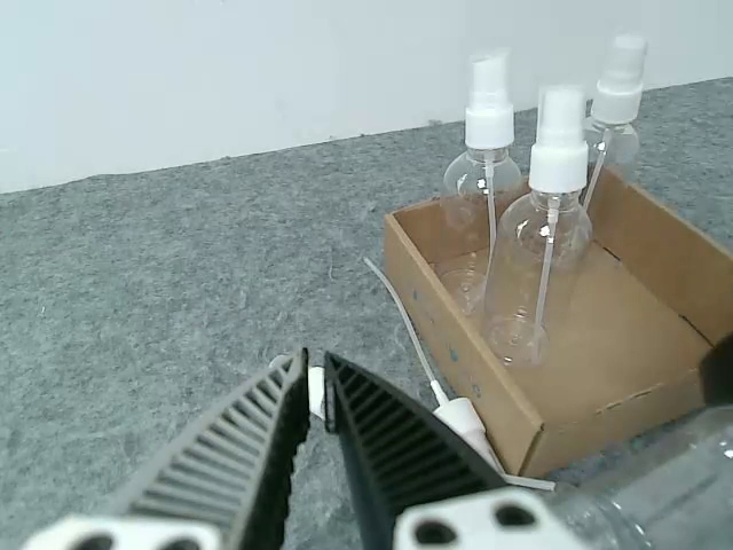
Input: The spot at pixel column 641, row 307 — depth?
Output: 28.6 cm
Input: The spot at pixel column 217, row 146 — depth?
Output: 42.1 cm
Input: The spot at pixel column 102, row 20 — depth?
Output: 36.0 cm
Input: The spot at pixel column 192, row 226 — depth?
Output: 32.5 cm
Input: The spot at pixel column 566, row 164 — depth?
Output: 21.5 cm
